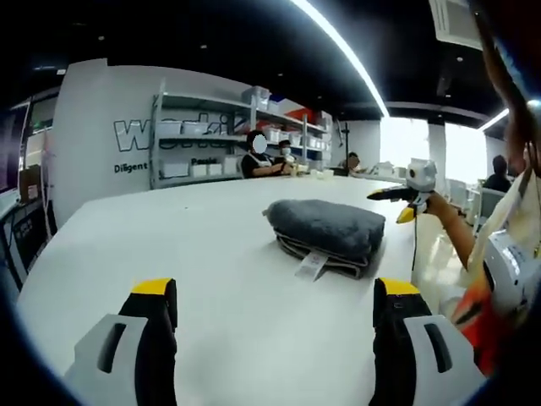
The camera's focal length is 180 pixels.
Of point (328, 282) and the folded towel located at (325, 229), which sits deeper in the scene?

the folded towel located at (325, 229)

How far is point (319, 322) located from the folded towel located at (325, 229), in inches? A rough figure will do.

5 inches

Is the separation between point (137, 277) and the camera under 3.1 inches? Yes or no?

no

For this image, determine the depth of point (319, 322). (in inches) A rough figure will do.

6 inches

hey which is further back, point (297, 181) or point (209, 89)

point (209, 89)

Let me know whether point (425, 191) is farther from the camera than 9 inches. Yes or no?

yes

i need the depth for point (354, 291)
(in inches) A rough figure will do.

7 inches

